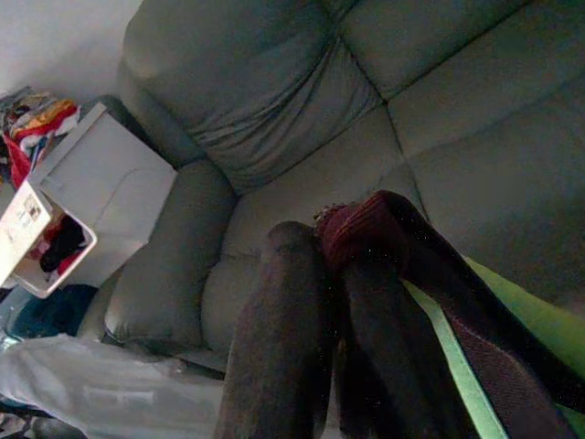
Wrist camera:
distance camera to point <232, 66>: 90.3 cm
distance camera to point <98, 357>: 74.5 cm
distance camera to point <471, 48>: 77.4 cm
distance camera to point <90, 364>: 69.7 cm
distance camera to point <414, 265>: 8.8 cm
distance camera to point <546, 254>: 50.4 cm
